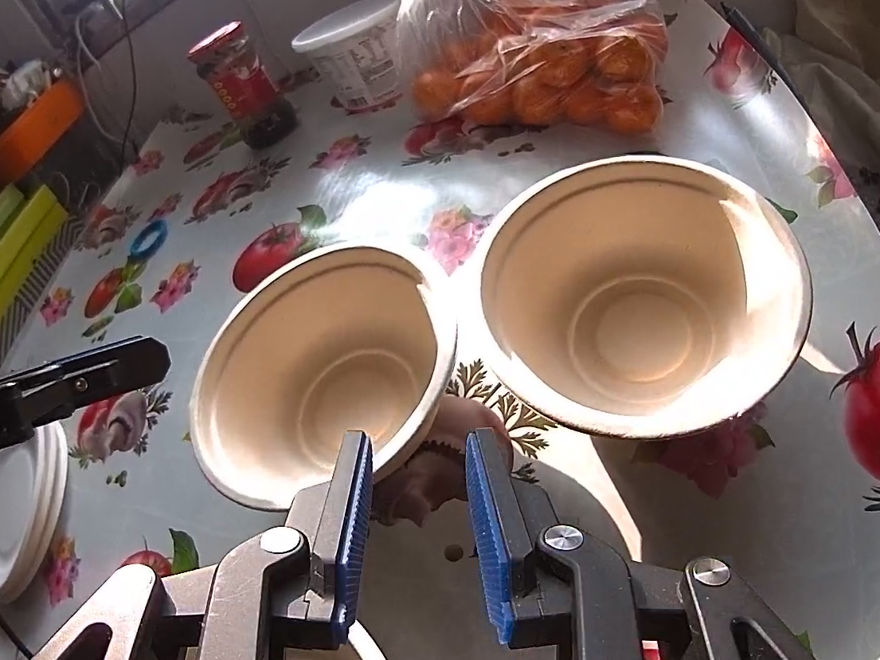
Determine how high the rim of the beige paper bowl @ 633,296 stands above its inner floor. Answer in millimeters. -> about 47 millimeters
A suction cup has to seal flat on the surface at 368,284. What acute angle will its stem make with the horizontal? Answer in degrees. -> about 39 deg
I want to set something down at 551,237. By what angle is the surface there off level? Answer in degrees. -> about 58 deg
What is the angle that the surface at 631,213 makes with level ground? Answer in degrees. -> about 56 deg
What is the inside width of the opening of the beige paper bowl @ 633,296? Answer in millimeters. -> about 120 millimeters
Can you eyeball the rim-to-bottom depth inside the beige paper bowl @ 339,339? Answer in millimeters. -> about 48 millimeters
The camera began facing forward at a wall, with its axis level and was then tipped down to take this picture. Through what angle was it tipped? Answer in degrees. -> about 49 deg
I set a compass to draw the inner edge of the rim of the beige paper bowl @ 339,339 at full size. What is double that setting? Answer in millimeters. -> about 121 millimeters
